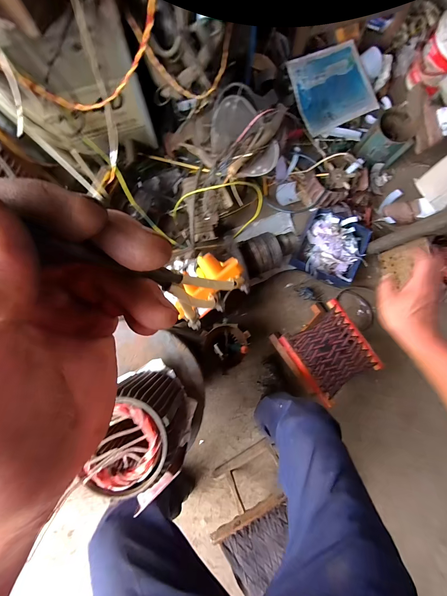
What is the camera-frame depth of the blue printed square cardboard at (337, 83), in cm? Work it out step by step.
Edge pixels: (301, 56), (330, 133)
Real span across the view ≈ 35.2 cm
Span in the image = √((330 − 301)² + (133 − 56)²) = 82 px
Focal length ≈ 240 px
Distance = focal length × real span / span in the image = 240 × 35.2 / 82 = 103.0 cm
